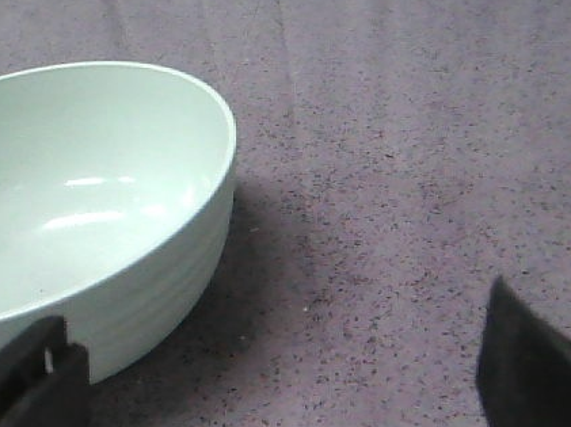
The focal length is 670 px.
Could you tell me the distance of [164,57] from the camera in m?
0.598

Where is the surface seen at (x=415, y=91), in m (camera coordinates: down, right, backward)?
(-0.092, 0.098, -0.504)

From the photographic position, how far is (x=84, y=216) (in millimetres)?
388

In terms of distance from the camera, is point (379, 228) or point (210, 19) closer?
point (379, 228)

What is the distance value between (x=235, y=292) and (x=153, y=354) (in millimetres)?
54

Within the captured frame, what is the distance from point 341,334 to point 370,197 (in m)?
0.109

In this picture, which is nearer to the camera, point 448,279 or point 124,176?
point 448,279

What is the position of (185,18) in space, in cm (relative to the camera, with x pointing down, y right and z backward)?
(-19.7, -10.1, -66.4)

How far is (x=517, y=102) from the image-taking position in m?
0.477

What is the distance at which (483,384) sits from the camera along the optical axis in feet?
0.379

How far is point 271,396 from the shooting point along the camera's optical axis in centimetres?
30.3

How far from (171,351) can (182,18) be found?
43.1 cm

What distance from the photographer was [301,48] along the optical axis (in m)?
0.584

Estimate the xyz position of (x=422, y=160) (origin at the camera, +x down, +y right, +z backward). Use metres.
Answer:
(-0.034, 0.088, -0.432)

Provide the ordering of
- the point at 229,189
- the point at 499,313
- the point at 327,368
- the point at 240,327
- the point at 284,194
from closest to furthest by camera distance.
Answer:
1. the point at 499,313
2. the point at 229,189
3. the point at 327,368
4. the point at 240,327
5. the point at 284,194

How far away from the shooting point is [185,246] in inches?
9.98

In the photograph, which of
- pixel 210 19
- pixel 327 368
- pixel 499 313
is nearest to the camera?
pixel 499 313

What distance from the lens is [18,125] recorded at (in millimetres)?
375

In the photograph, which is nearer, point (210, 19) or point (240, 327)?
point (240, 327)

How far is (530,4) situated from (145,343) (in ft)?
1.616

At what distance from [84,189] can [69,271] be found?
54 millimetres

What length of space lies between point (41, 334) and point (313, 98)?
0.427m

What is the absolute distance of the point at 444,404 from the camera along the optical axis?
29.3 centimetres
